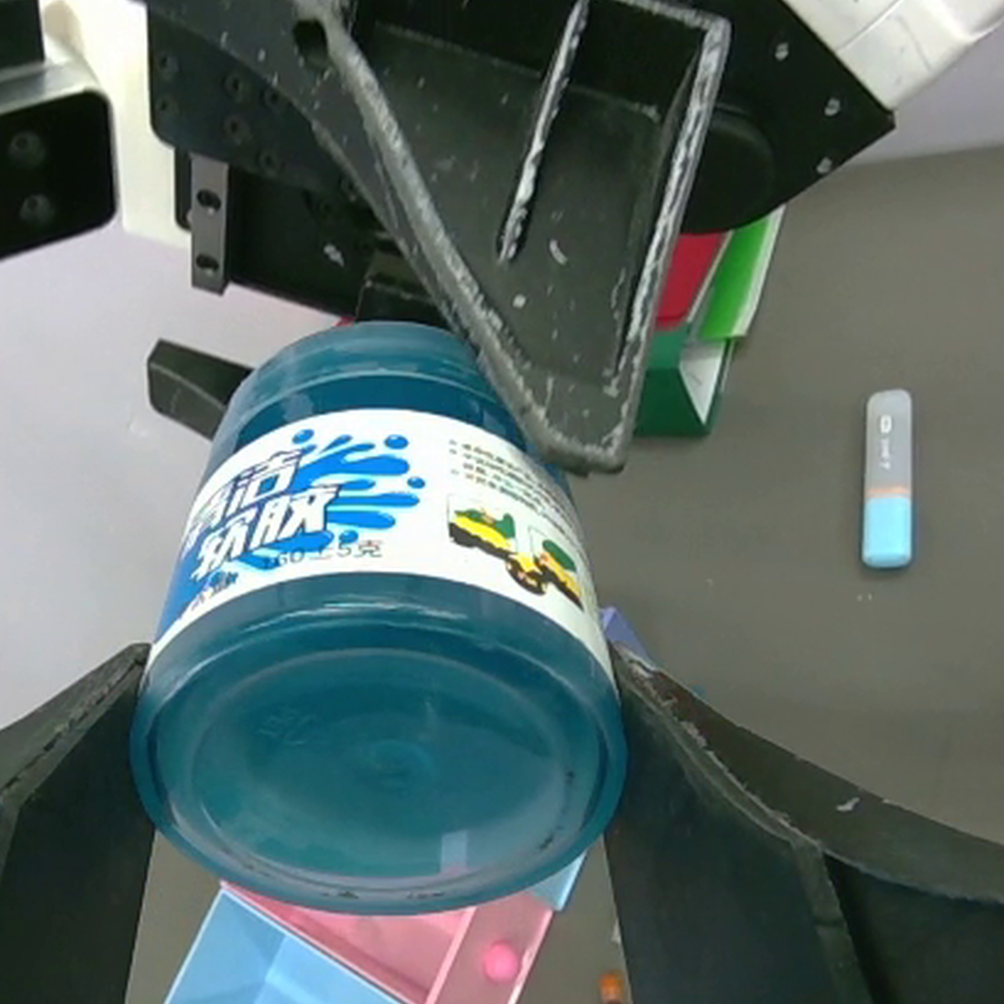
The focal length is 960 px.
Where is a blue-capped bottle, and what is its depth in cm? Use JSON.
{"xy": [376, 715], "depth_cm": 11.1}
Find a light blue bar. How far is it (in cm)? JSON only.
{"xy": [889, 516], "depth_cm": 50.7}
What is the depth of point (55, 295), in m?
0.641
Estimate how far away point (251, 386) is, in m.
0.147
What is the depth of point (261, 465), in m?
0.126
